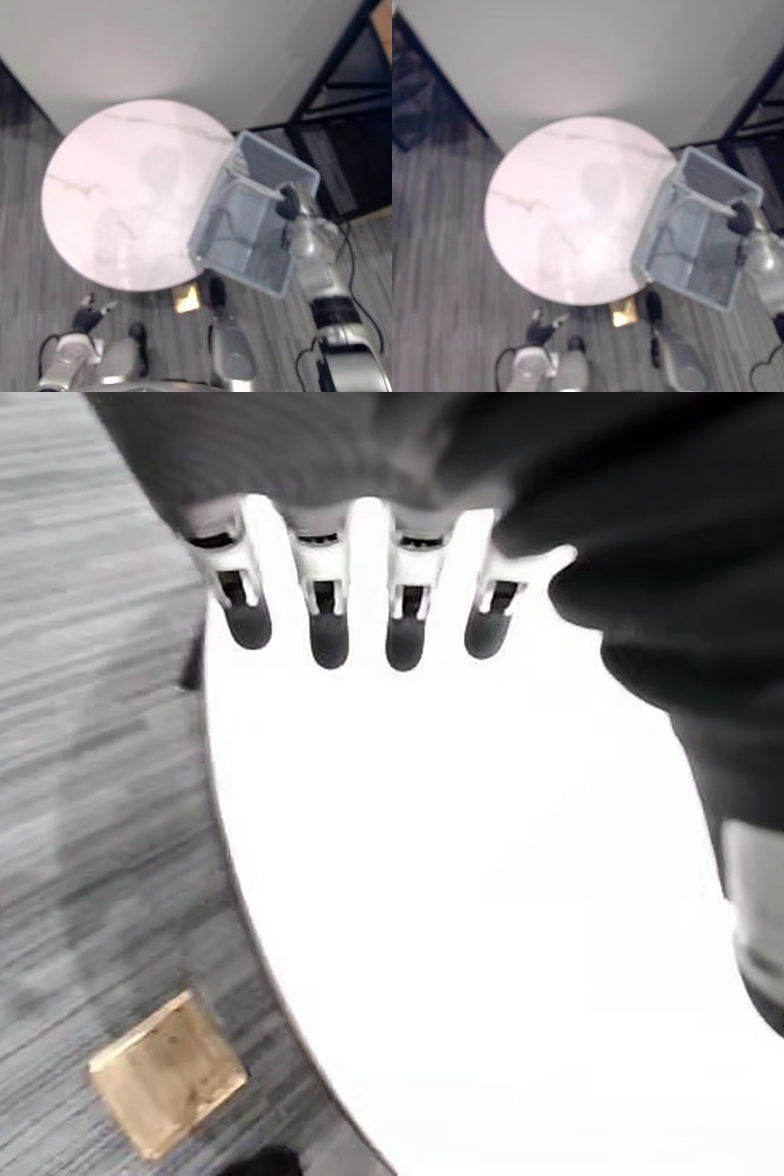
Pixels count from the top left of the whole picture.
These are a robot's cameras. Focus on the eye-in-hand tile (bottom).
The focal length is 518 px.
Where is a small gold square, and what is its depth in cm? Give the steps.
Location: (169, 1071)
Edge pixels: (134, 1027), (202, 1119)
Span in the image = sqrt((202 - 134)^2 + (1119 - 1027)^2) = 114 px
Actual span: about 11.3 cm
Distance from the camera = focal length * actual span / span in the image = 518 * 11.3 / 114 = 51.3 cm
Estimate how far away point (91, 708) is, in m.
0.576
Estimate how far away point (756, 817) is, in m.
0.077
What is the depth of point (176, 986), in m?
0.549
